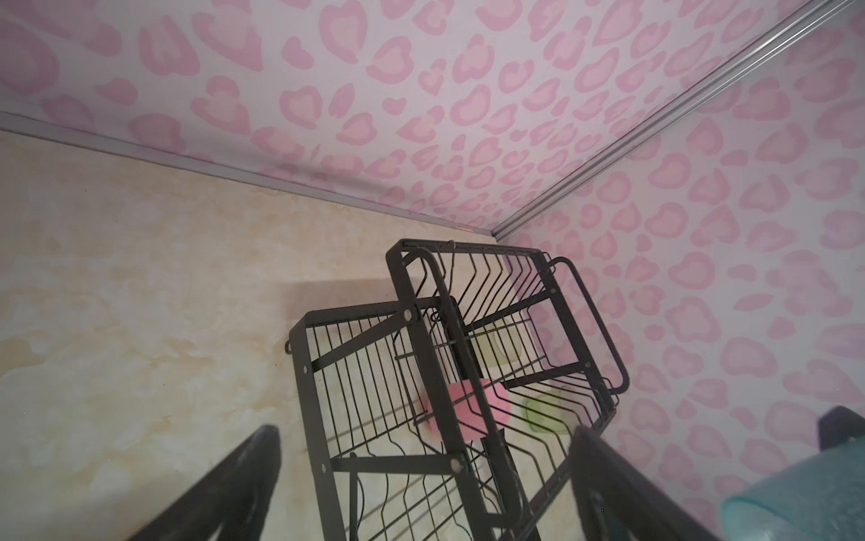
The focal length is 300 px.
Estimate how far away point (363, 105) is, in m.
0.446
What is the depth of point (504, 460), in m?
0.172
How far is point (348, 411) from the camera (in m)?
0.408
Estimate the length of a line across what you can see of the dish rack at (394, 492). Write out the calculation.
Actual span ≈ 38.3 cm
Opposite edges: (298, 390), (625, 390)
Span in the image = 625 − 298 = 327 px
